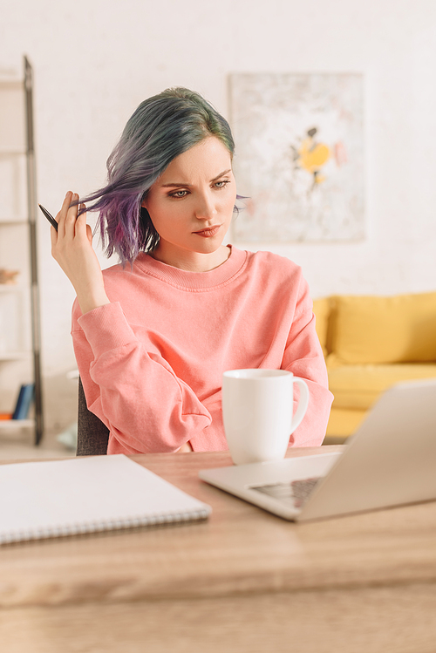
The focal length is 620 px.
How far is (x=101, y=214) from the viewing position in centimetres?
110

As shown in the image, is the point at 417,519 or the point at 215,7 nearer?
the point at 417,519

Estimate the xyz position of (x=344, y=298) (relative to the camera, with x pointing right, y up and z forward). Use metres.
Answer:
(0.69, 0.15, 3.35)

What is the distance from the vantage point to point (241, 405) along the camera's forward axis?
60 centimetres

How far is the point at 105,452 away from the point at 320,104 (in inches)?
127

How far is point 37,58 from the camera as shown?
361 cm

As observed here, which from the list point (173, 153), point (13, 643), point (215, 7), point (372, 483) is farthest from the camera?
point (215, 7)

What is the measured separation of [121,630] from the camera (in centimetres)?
36

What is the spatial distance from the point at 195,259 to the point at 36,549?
783 millimetres

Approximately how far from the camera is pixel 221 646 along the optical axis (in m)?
0.36

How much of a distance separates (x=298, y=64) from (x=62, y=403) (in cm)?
250

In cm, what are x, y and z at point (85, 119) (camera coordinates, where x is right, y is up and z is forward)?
(-78, 122, 365)

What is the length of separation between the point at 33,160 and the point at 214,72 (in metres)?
1.20

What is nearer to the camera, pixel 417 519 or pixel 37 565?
pixel 37 565

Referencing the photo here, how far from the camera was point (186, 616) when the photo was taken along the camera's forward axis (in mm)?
361

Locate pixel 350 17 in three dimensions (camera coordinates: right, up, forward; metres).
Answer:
(0.80, 1.88, 3.73)

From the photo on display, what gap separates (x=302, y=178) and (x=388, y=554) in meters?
3.54

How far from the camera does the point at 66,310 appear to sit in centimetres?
371

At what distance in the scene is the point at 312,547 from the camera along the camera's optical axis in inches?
15.4

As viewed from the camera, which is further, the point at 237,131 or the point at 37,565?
the point at 237,131

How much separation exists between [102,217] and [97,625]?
0.85 meters

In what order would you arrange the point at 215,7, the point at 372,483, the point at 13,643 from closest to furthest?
the point at 13,643 → the point at 372,483 → the point at 215,7

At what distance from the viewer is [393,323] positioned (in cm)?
323
